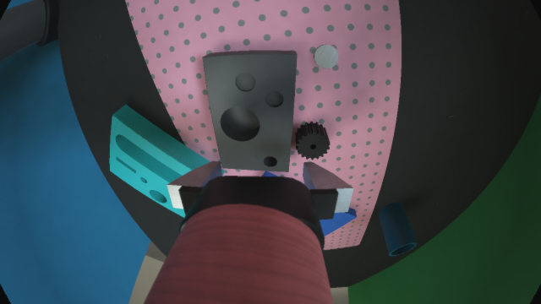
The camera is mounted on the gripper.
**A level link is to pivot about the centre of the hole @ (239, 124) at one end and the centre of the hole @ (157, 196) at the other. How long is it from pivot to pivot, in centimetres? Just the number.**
19

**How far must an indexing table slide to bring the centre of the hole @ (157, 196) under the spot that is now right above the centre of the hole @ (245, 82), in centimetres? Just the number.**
22

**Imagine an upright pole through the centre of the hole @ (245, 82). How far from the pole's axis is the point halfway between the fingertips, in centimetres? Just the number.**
6

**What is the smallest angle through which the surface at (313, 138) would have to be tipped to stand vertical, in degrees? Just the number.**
89

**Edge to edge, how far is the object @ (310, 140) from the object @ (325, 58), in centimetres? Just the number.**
5

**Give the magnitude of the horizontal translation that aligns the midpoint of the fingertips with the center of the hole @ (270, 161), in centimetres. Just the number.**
2

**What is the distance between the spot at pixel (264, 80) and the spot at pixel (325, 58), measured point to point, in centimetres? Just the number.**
5

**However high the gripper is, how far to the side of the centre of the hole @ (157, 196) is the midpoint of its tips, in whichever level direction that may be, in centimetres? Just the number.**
19

